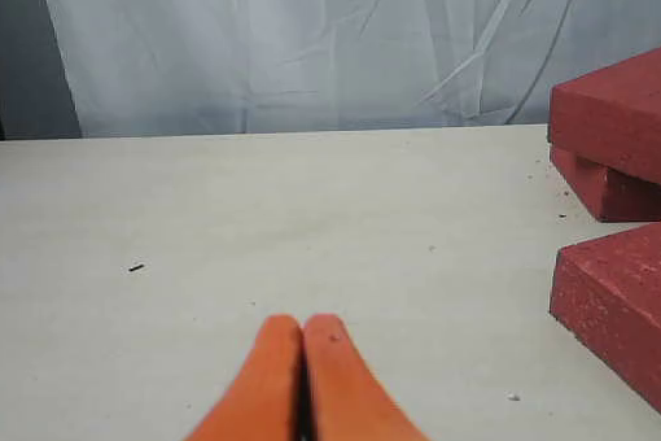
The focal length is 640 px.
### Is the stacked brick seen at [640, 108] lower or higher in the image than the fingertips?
The stacked brick seen at [640, 108] is higher in the image.

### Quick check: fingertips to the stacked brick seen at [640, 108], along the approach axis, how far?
Something like 0.342 meters.

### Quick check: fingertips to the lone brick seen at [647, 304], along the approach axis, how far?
Something like 0.203 meters.

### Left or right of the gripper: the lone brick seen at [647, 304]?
Easy: right.

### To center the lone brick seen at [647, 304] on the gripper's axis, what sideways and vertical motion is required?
Move the gripper 0.187 meters right and 0.104 meters down.

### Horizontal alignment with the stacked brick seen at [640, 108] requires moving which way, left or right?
Right, as far as I can tell.

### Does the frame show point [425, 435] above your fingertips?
No.

